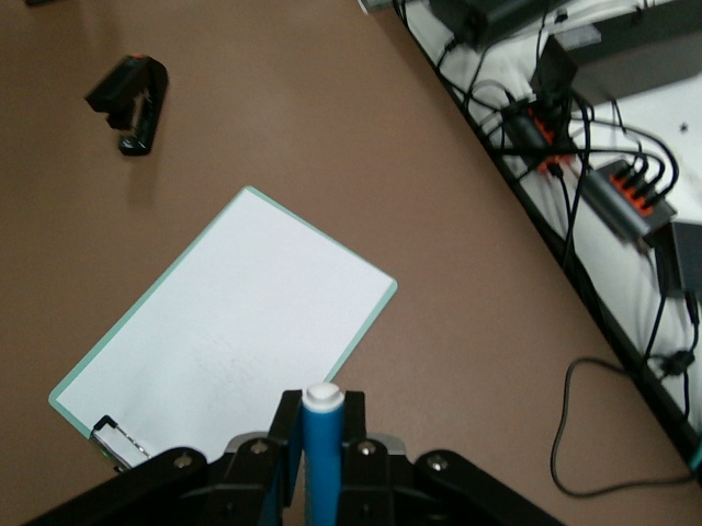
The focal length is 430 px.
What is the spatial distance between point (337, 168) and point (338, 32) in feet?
0.795

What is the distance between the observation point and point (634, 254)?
48.7 centimetres

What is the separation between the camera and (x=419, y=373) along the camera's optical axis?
0.429 metres

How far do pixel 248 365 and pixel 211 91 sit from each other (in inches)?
15.07

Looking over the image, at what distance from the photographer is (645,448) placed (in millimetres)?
399

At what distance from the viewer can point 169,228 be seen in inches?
19.58

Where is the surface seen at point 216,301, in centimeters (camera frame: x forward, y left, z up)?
(45.9, 14.8, -4.0)

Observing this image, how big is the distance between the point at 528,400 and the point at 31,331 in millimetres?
523

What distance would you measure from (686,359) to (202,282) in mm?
515

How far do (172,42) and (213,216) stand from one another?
0.310m

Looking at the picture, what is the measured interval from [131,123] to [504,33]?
51.9cm

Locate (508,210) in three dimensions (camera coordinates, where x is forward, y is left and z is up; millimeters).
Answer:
(501, -183, 64)

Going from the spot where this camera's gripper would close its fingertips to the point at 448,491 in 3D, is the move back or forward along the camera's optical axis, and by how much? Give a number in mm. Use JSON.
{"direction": "back", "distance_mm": 64}

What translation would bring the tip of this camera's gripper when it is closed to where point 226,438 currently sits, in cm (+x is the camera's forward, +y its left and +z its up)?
(24.0, 11.1, -10.7)

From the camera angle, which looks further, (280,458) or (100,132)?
(100,132)

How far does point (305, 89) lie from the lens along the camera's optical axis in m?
0.579

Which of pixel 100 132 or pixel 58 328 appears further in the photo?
pixel 100 132

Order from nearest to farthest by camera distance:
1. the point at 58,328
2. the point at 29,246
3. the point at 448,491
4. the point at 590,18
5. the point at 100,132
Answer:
the point at 448,491 < the point at 58,328 < the point at 29,246 < the point at 100,132 < the point at 590,18

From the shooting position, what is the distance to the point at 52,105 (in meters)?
0.574

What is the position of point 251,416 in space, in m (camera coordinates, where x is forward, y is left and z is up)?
(0.412, 0.099, -0.148)

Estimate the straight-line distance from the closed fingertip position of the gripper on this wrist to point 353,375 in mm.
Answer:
270

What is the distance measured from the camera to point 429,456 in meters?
0.113

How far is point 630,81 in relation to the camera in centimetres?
54.6

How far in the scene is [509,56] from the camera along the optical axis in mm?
605

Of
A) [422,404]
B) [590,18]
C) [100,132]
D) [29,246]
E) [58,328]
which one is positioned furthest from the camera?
[590,18]

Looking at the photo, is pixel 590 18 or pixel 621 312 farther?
pixel 590 18

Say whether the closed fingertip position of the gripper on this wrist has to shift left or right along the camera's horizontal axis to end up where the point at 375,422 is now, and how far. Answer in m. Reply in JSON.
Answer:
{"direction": "right", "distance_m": 0.032}
